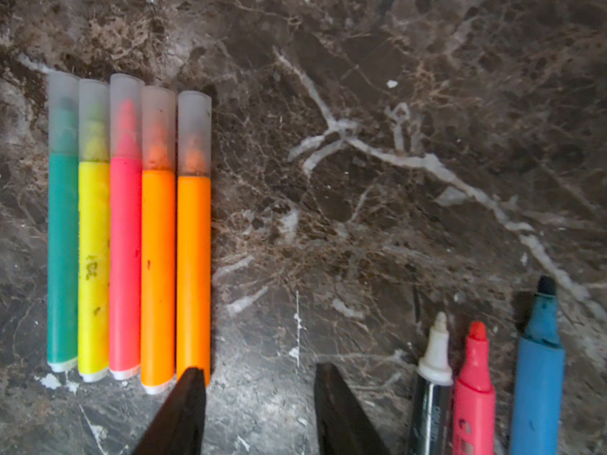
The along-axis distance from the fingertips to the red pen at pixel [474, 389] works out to 2.4 centimetres.
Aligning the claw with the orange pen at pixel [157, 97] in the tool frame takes 4.8 centimetres left and 6.6 centimetres up.
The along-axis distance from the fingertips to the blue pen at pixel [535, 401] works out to 2.1 centimetres.
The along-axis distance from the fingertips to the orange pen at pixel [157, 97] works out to 8.5 centimetres.
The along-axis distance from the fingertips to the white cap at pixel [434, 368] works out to 2.9 centimetres.
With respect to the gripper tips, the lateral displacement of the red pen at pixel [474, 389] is 9.1 centimetres right.
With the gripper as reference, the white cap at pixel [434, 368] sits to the right.
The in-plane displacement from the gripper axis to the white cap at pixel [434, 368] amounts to 7.5 centimetres right and 3.1 centimetres down.
